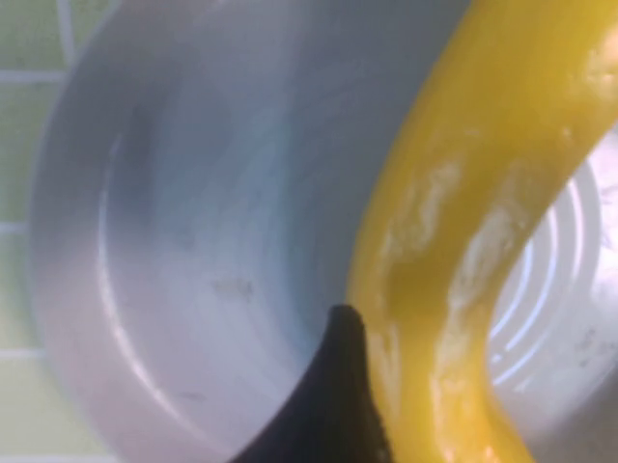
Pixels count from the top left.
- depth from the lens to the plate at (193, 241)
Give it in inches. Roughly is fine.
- approx. 6 in
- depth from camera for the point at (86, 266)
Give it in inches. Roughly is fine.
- approx. 7 in
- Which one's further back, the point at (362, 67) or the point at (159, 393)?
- the point at (159, 393)
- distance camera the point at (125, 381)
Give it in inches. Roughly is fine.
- approx. 7 in
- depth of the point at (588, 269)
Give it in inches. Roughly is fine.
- approx. 7 in
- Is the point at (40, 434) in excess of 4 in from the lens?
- yes
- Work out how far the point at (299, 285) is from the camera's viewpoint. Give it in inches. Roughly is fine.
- approx. 7 in
